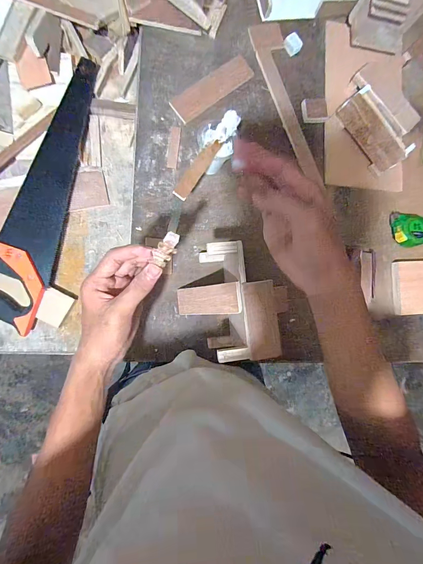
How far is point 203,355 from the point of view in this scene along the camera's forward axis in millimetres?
542

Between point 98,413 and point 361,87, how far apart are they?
0.766m

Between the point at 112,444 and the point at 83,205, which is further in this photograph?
the point at 83,205

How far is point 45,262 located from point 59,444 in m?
0.345

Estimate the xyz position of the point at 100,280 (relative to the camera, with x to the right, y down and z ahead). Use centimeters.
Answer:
(-11.6, -0.1, 29.1)

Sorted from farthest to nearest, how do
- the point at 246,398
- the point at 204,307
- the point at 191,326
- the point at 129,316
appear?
the point at 191,326 → the point at 204,307 → the point at 246,398 → the point at 129,316

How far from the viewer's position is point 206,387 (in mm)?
391

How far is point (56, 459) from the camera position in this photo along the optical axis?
298 mm

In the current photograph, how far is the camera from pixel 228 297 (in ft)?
1.455

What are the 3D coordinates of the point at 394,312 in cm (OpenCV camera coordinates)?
(38.9, 6.5, 59.4)

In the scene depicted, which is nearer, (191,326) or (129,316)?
(129,316)

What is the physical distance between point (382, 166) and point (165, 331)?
559mm

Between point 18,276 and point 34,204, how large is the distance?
13.8cm

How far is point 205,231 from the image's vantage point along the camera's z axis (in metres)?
0.554

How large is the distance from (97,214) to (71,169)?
0.095 m

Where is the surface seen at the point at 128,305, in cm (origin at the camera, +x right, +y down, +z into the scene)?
(-8.4, 2.3, 28.1)

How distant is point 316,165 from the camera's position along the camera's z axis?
0.587 m

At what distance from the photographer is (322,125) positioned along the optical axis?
60.3 cm

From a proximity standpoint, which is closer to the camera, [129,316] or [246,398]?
[129,316]

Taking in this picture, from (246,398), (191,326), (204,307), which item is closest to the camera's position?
(246,398)

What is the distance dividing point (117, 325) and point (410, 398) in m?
1.896

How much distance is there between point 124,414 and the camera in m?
0.384

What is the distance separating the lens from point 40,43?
1.674ft
